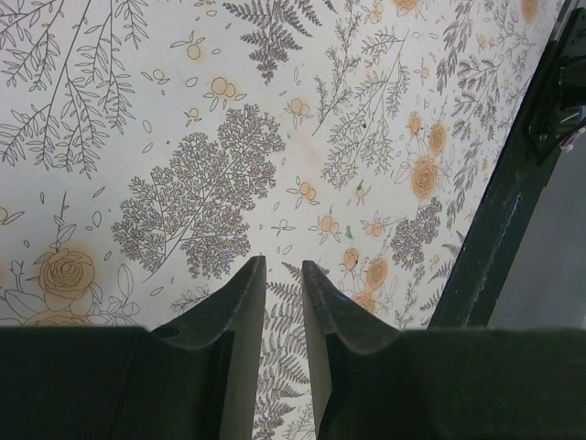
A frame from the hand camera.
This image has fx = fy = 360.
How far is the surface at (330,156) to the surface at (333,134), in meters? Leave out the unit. 0.017
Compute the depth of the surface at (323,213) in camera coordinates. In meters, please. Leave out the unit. 0.289
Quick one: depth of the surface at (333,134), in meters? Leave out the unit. 0.282
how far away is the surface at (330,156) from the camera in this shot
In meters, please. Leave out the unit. 0.284
